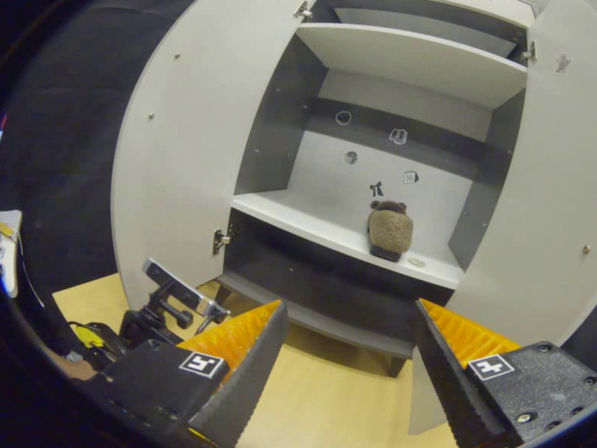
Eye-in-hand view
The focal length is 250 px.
Hey, which is nearer the camera, the point at (361, 270) or the point at (253, 324)? Format: JSON
=> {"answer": "point at (253, 324)"}
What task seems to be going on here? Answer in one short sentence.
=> The gripper seems to be reaching towards a cabinet, perhaps to pick up or put down the brown fuzzy object inside.
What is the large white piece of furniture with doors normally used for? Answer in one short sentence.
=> It is normally used for storing things on shelves behind doors.
Give the 3D distance separating the pale shelf at (348, 235) and the spot at (409, 67). (in centimetres) Round it. Format: JSON
=> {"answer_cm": 45}
Now determine: the spot at (409, 67) or the point at (255, 340), which is farther from the camera? Format: JSON
=> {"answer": "spot at (409, 67)"}
Is the point at (393, 111) nearer the camera than the pale shelf at (348, 235), or is it the reverse? Format: JSON
=> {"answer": "pale shelf at (348, 235)"}
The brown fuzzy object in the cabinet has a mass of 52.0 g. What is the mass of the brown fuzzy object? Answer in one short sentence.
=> The brown fuzzy object has a mass of 52.0 g.
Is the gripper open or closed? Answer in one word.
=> Open
